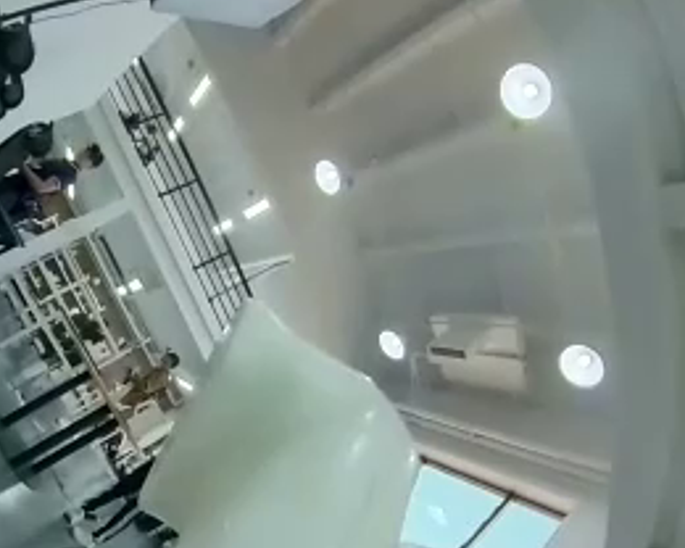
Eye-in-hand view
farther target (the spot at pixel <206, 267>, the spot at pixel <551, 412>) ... the spot at pixel <206, 267>
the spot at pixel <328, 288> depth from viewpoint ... 26.5ft
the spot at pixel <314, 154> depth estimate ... 25.6ft
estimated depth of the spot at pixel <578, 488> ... 15.5ft
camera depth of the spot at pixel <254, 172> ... 24.3ft
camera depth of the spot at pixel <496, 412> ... 20.0ft
